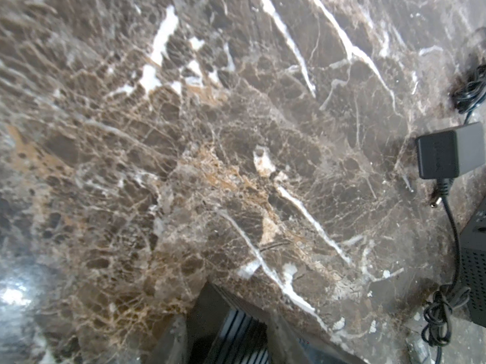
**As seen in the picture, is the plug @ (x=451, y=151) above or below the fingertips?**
In the picture, the plug @ (x=451, y=151) is above the fingertips.

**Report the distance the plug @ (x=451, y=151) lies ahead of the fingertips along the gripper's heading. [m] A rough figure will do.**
0.10 m more.

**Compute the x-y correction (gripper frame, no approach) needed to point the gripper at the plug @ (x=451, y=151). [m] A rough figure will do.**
Move the gripper 0.17 m right and 0.04 m up.

